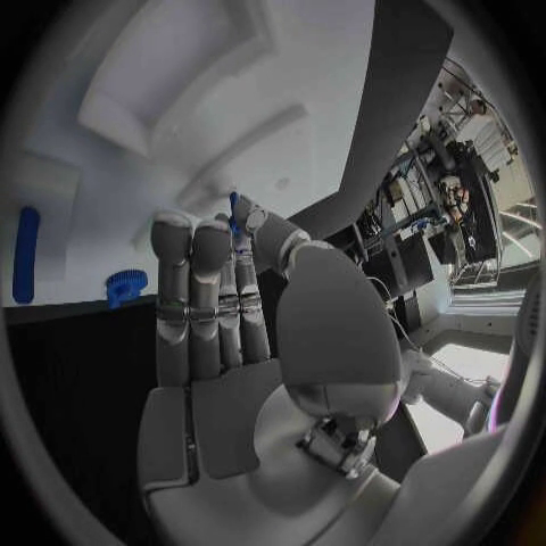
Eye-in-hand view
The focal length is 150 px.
The spot at pixel (197, 121) further away than the spot at pixel (204, 171)? Answer: no
What's the spatial distance between the spot at pixel (315, 131) and the spot at pixel (197, 121)? (Unit: centimetres) Round it. Answer in a sentence. Answer: The segment joining the spot at pixel (315, 131) and the spot at pixel (197, 121) has a length of 9 cm.
Quick check: how far is the spot at pixel (204, 171) from the spot at pixel (342, 240)? (Unit: centimetres) Round it. Answer in a sentence. Answer: The 3D distance between the spot at pixel (204, 171) and the spot at pixel (342, 240) comes to 138 cm.
I'm wondering how far the spot at pixel (295, 155) is from the spot at pixel (168, 201). (Unit: centimetres) Round it. Answer in a sentence. Answer: The distance of the spot at pixel (168, 201) from the spot at pixel (295, 155) is about 11 cm.
Is it the case that the spot at pixel (342, 240) lies farther from the camera than the spot at pixel (295, 155)? Answer: yes
What's the camera depth reading for the spot at pixel (254, 170)? (Unit: centimetres) Round it. Answer in a sentence. Answer: The spot at pixel (254, 170) has a depth from the camera of 11 cm.
